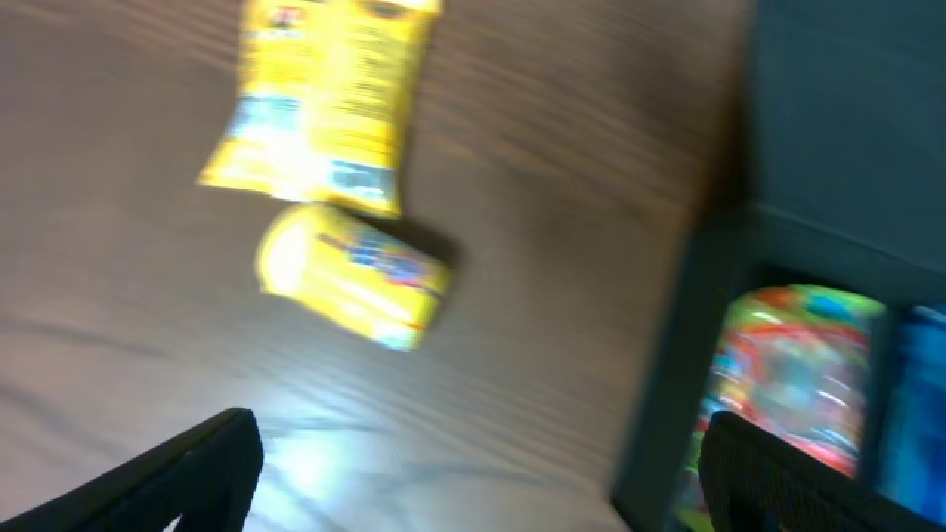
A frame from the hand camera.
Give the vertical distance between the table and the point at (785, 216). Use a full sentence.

Relative to the table, the height of the point at (785, 216) is 8.0 cm.

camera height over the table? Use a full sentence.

The camera is 31.3 cm above the table.

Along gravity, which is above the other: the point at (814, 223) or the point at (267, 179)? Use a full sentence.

Of the point at (814, 223) and the point at (267, 179), the point at (814, 223) is higher.

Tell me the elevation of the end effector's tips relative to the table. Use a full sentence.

The tool tip's height over the table is 21.5 cm.

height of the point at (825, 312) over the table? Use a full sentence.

The point at (825, 312) is 2.4 cm above the table.

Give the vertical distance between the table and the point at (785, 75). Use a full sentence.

Relative to the table, the height of the point at (785, 75) is 2.6 cm.

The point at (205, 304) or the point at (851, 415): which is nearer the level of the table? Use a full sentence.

The one that's lower is the point at (205, 304).

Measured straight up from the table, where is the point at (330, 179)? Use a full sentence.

Measured up from the table, the point at (330, 179) is at 2.9 cm.

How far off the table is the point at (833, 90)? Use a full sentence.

The point at (833, 90) is 2.7 cm above the table.

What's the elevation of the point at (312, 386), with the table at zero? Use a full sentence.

The point at (312, 386) is 0.0 cm above the table.

